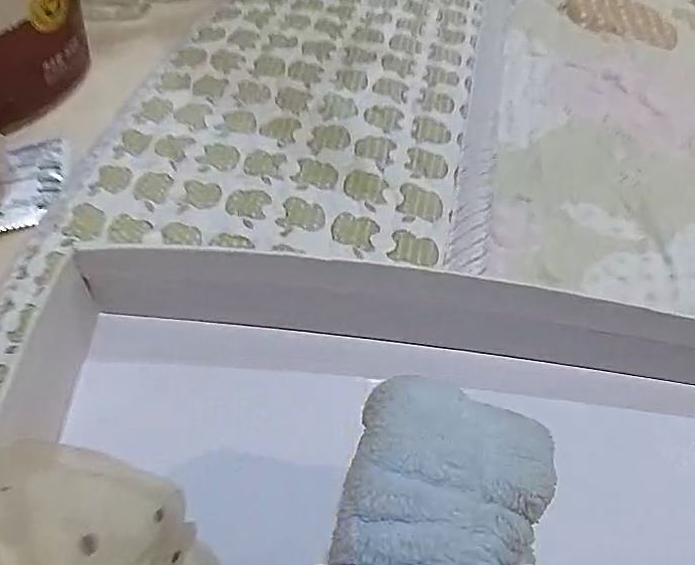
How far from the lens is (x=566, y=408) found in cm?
19.9

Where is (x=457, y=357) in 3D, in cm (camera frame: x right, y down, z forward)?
(3.8, 2.5, 20.9)

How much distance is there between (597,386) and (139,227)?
0.614 feet

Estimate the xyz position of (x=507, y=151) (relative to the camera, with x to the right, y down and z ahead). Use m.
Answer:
(0.075, -0.066, 0.289)

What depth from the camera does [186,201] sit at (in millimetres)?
252

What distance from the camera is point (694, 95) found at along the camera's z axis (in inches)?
14.26

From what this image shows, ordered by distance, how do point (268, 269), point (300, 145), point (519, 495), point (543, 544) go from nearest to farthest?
1. point (519, 495)
2. point (543, 544)
3. point (268, 269)
4. point (300, 145)

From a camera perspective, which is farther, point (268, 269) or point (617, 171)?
point (617, 171)

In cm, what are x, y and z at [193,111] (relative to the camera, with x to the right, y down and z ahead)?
(-7.6, -8.7, 29.3)

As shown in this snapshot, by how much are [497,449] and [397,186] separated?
16.8 cm

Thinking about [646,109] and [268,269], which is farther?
[646,109]

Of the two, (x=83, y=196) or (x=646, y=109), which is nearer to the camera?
(x=83, y=196)

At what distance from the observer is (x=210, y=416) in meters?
0.19

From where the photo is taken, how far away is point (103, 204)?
25.1 cm

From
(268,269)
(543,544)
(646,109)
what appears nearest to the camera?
(543,544)

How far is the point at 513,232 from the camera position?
25.3 centimetres

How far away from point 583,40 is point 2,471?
40.8 cm

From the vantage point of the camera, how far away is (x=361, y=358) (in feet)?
0.68

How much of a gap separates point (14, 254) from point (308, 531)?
17.1 centimetres

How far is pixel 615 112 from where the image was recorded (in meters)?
0.33

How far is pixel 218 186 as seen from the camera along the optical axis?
258 millimetres

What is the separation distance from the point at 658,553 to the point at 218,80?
0.29 m

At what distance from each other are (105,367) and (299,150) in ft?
0.43
